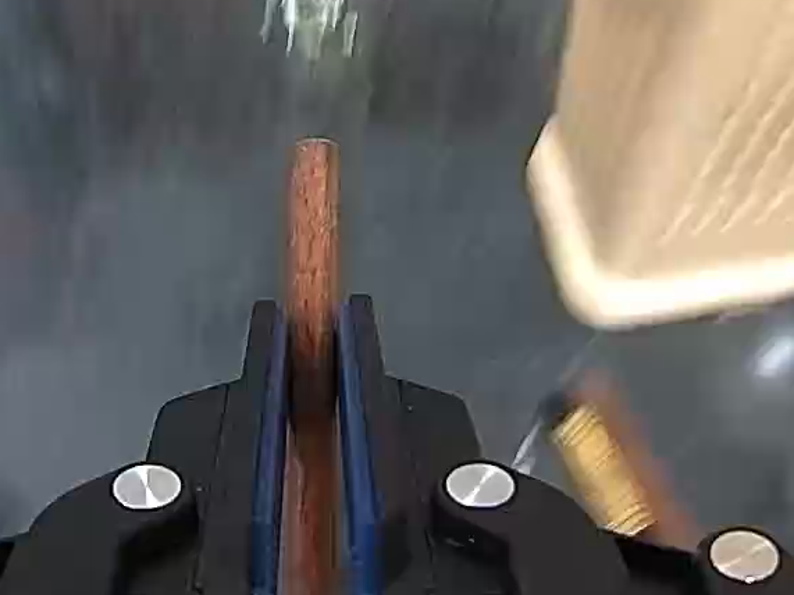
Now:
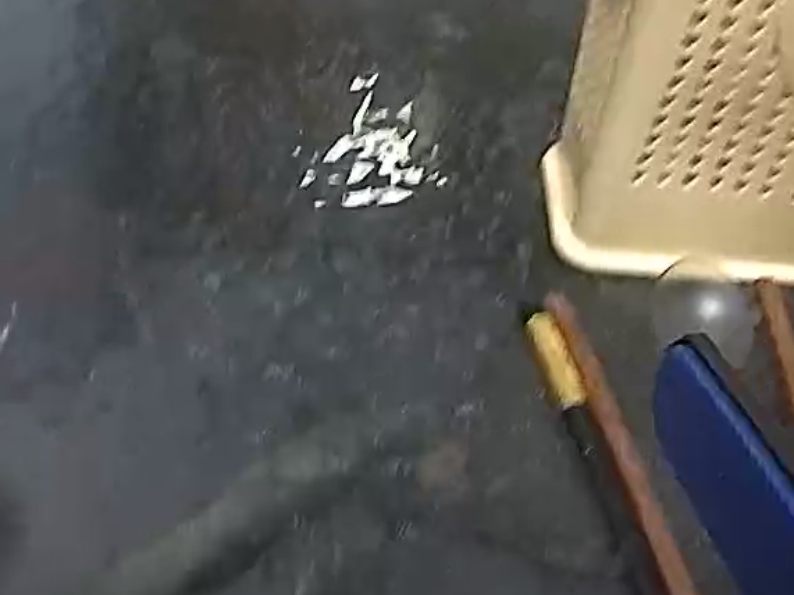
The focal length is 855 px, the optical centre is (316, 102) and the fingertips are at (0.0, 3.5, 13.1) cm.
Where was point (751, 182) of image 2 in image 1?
out of view
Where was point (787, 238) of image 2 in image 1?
out of view
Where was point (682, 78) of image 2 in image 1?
[745, 104]
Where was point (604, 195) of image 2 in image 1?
[639, 233]
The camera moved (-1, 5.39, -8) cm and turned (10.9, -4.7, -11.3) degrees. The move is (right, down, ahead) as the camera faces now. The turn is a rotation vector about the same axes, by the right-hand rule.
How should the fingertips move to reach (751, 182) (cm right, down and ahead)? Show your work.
Same point in image 1: out of view, so can't triangulate
Depth ≈ 24.2 cm
Right of the camera ≈ 13.6 cm
Down from the camera ≈ 2.5 cm
From the fingertips = (right, down, depth) − fingertips = (13.6, 2.5, 24.2) − (0.0, 3.5, 13.1) = (13.6, -1.0, 11.1) cm
Would closing now pinch that exact spot? no
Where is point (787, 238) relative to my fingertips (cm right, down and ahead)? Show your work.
Same point in image 1: out of view, so can't triangulate
Depth ≈ 25.4 cm
Right of the camera ≈ 15.9 cm
Down from the camera ≈ 4.6 cm
From the fingertips = (right, down, depth) − fingertips = (15.9, 4.6, 25.4) − (0.0, 3.5, 13.1) = (15.9, 1.1, 12.3) cm
Would closing now pinch that exact spot? no
